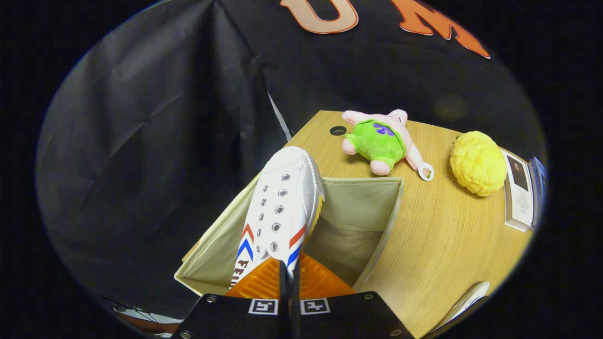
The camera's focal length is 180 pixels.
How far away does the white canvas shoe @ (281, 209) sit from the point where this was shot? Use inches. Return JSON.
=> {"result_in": 5.7}
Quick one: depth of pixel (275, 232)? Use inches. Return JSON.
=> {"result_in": 5.2}
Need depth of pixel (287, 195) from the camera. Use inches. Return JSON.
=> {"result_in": 5.9}
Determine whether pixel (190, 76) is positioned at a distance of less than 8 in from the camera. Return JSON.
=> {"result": false}
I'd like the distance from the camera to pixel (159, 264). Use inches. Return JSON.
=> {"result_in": 18.9}
